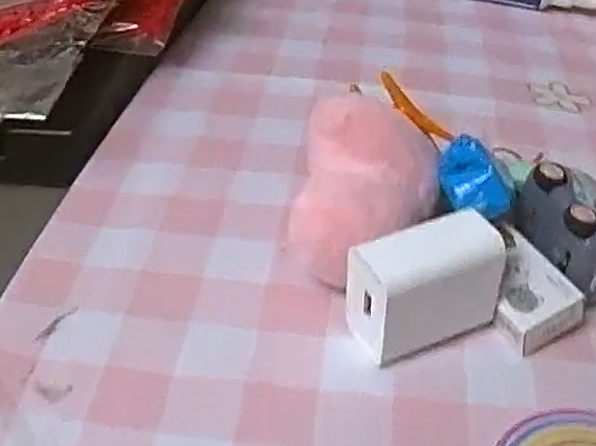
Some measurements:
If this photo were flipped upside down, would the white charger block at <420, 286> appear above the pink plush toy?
yes

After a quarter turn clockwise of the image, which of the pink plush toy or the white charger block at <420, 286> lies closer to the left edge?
the white charger block

